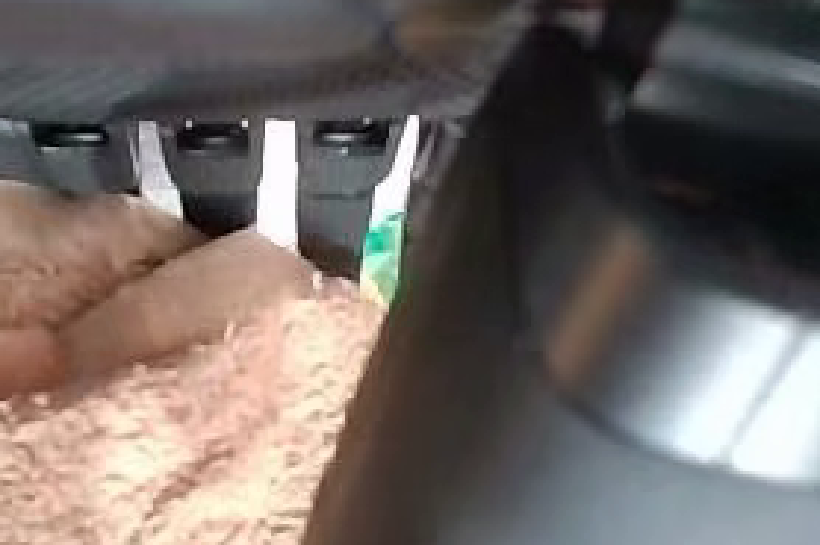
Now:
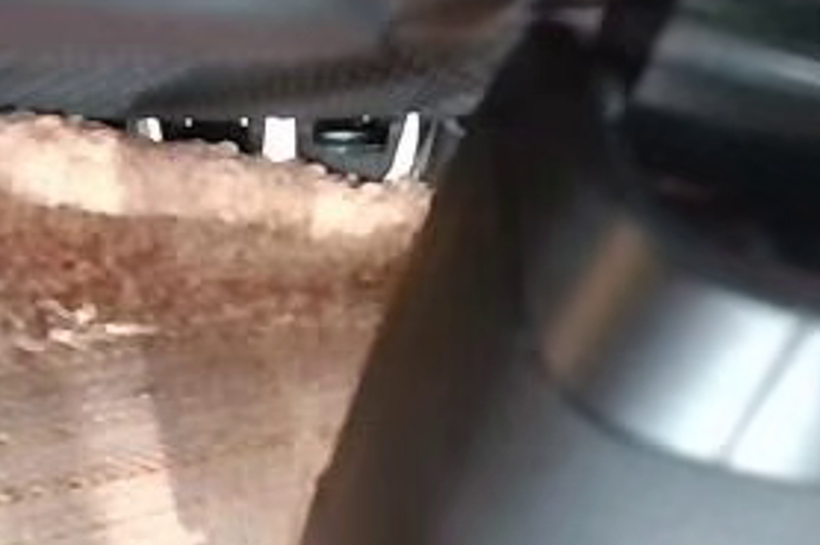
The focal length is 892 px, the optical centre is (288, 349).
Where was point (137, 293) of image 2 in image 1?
moved
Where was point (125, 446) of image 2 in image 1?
moved
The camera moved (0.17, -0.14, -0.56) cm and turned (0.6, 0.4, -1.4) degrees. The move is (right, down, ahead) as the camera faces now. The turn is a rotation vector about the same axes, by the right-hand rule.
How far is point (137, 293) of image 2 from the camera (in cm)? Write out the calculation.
In image 1: it moved, so can't triangulate
Depth: about 10.4 cm
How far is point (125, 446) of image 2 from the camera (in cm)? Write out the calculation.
In image 1: it moved, so can't triangulate
Depth: about 10.6 cm
